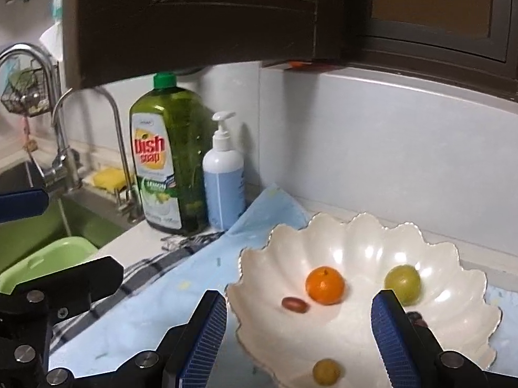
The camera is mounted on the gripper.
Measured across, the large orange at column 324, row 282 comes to 5 centimetres.
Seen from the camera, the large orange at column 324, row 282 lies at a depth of 36 centimetres.
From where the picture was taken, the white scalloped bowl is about 32 centimetres away.
